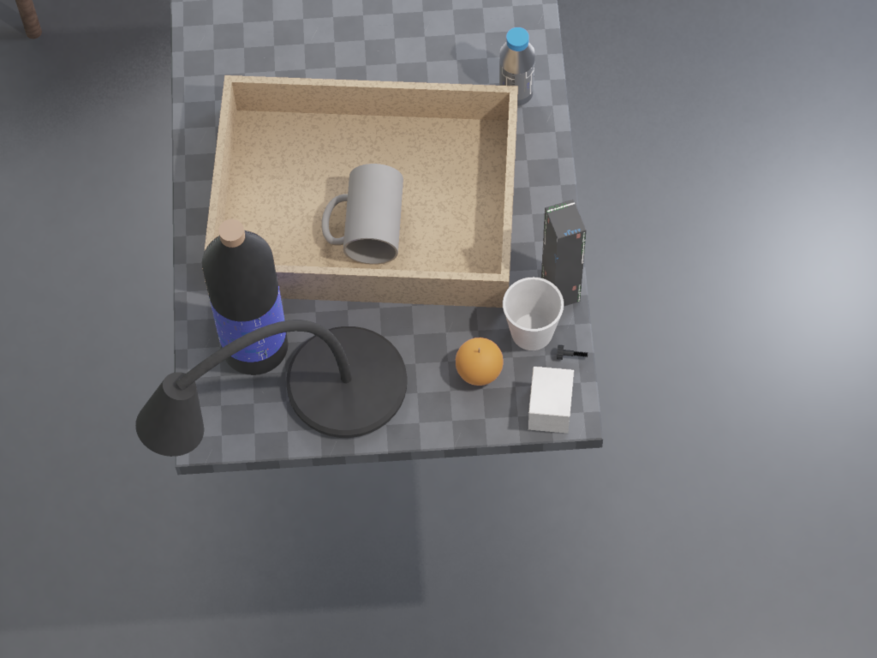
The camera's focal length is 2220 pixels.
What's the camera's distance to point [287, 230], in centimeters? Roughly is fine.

300

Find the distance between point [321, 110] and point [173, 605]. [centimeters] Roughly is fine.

85

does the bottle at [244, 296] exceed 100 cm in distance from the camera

yes

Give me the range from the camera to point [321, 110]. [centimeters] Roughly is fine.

308

